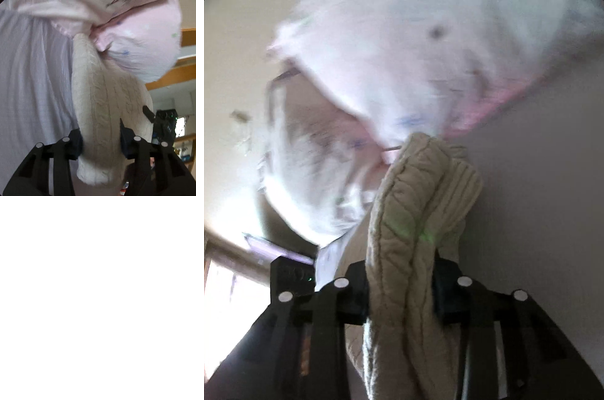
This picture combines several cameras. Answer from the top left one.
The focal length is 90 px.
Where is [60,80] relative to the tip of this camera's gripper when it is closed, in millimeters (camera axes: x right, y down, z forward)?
(-70, -69, 20)

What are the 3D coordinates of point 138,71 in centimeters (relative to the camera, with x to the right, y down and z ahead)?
(17.3, -11.8, 36.6)

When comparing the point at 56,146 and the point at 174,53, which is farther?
the point at 174,53

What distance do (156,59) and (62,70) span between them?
31.8 cm

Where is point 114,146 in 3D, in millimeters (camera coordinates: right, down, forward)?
(17, 51, 90)

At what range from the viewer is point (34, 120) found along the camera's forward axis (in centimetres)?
10.1

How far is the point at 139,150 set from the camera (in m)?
0.06

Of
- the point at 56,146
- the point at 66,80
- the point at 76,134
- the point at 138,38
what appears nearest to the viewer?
the point at 56,146

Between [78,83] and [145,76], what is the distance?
41.1 cm

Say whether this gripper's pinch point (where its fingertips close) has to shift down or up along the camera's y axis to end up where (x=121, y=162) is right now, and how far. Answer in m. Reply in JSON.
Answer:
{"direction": "down", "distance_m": 0.036}

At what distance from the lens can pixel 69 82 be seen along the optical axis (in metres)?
0.17

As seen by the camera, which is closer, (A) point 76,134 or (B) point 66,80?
(A) point 76,134

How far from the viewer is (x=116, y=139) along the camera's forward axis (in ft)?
0.31

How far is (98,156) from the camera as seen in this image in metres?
0.09

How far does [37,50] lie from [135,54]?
0.921 ft

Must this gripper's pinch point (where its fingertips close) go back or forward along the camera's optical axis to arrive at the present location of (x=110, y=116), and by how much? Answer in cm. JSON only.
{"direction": "back", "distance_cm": 2.8}

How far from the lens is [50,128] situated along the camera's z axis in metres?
0.12

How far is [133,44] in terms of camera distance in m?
0.23

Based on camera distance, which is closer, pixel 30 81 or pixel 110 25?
pixel 30 81

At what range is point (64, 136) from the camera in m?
0.13

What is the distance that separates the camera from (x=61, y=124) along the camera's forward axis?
0.14 meters

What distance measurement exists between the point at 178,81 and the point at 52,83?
6.364ft

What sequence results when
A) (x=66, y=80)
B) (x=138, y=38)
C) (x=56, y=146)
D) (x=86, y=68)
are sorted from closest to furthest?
(x=56, y=146) → (x=86, y=68) → (x=66, y=80) → (x=138, y=38)

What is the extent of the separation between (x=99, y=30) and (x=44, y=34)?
14.6 cm

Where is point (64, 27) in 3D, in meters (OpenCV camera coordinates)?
(-0.072, -0.149, 0.146)

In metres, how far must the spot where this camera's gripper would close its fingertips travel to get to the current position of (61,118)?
0.06

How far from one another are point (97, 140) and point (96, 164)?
0.095 feet
